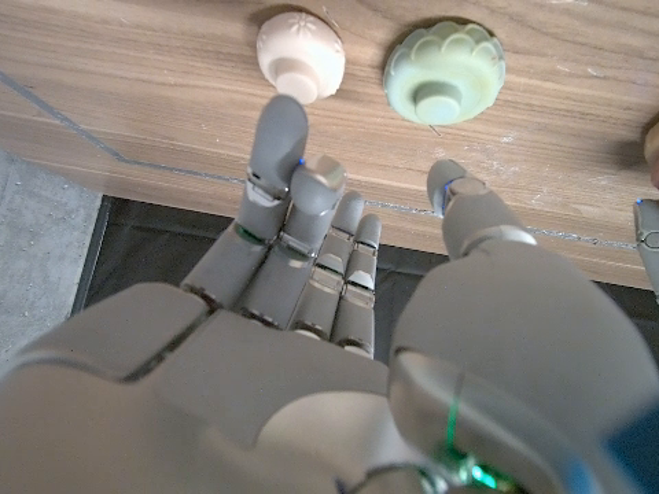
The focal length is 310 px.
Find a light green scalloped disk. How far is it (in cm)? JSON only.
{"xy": [446, 66], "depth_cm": 15.3}
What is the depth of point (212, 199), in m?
0.540
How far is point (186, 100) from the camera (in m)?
0.255
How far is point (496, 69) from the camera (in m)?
0.154
